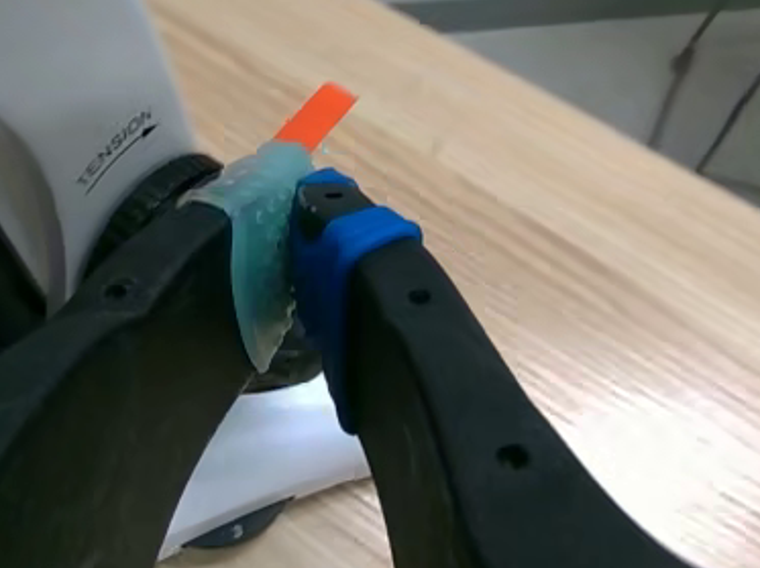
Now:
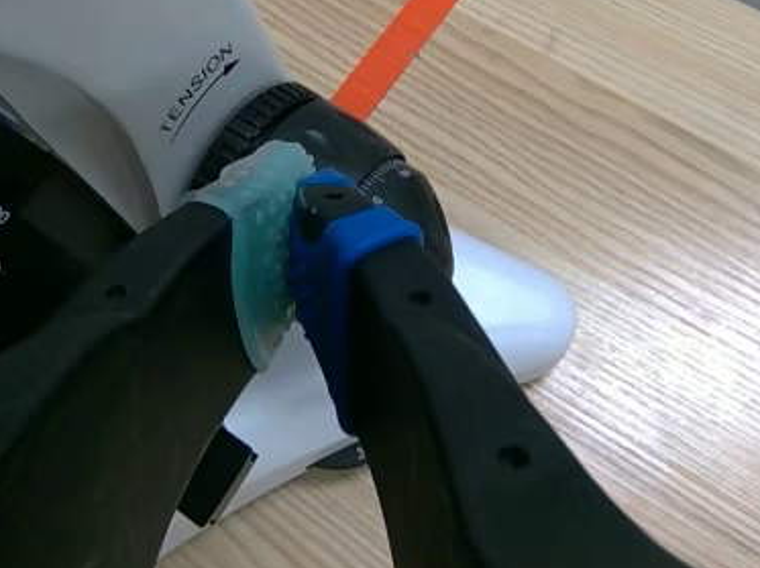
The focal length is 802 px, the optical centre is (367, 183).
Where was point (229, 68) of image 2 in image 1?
[147, 131]
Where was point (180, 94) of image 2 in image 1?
[100, 150]
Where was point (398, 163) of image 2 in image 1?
hidden
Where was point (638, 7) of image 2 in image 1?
[515, 121]
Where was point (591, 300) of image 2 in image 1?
hidden
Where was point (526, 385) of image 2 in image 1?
hidden
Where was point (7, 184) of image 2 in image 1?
out of view
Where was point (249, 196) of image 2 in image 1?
on the gripper
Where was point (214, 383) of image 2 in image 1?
on the gripper
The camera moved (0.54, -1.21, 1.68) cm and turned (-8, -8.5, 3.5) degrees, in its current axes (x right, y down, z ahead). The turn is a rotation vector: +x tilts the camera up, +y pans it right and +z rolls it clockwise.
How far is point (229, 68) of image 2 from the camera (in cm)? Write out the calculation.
Same point in image 1: (147, 131)
Lens distortion: small
Corrected for the turn = (147, 131) rotated by (8, 8.5, -3.5) degrees = (262, 30)
Disparity in y = 30 - 68 = -38 px
Pixels from centre = 30 - 183 = -153 px
Depth = (focal length * move down - pixels from centre * move ahead) / disparity = (802 * (-1.21) - (-153) * 1.68) / (-38) = (-970.42 - (-257.04)) / (-38) = -713.38 / (-38) = 18.8 cm
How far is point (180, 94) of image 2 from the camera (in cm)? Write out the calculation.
Same point in image 1: (100, 150)
Lens distortion: small
Corrected for the turn = (100, 150) rotated by (8, 8.5, -3.5) degrees = (219, 52)
Disparity in y = 52 - 94 = -42 px
Pixels from centre = 52 - 183 = -131 px
Depth = (focal length * move down - pixels from centre * move ahead) / disparity = (802 * (-1.21) - (-131) * 1.68) / (-42) = (-970.42 - (-220.08)) / (-42) = -750.34 / (-42) = 17.9 cm
